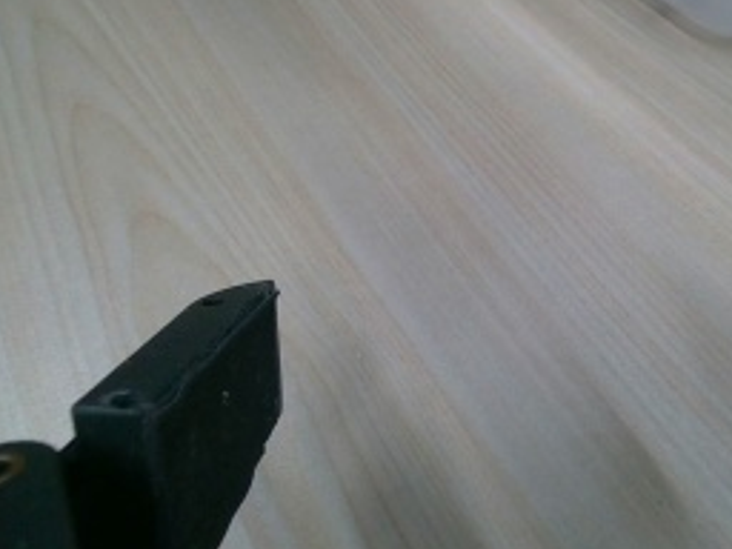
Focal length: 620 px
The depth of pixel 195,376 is 73 mm.
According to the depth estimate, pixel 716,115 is 155 mm from the camera.
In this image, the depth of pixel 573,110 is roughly 160 mm.
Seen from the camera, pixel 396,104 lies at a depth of 167 mm.
